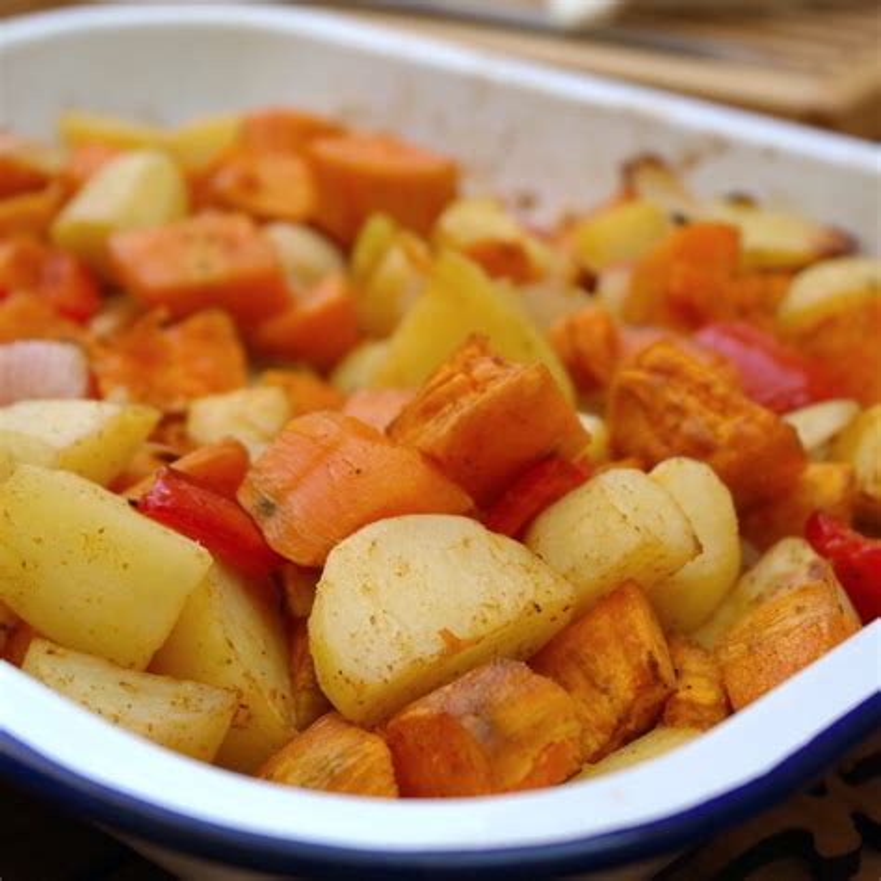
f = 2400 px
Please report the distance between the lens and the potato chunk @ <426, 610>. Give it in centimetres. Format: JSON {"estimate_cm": 41.4}
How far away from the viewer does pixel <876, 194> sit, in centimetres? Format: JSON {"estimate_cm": 61.0}
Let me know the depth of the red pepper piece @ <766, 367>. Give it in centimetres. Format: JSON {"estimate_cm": 53.6}
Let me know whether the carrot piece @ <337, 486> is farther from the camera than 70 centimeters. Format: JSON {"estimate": false}
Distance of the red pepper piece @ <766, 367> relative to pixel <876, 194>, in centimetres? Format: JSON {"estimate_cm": 9.5}
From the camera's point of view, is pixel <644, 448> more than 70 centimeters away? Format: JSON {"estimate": false}
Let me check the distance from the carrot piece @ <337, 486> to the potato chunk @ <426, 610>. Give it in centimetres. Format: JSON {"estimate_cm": 3.6}
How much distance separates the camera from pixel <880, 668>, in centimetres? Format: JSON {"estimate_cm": 40.0}
